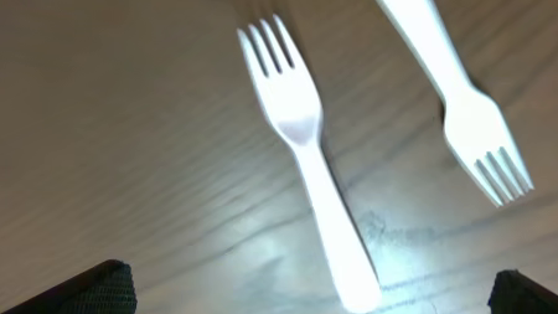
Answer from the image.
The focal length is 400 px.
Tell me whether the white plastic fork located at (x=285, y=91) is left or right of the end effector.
Left
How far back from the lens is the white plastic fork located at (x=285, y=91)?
18.1 centimetres
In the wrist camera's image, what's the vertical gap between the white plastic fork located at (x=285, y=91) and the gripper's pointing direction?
Up 2.0 centimetres
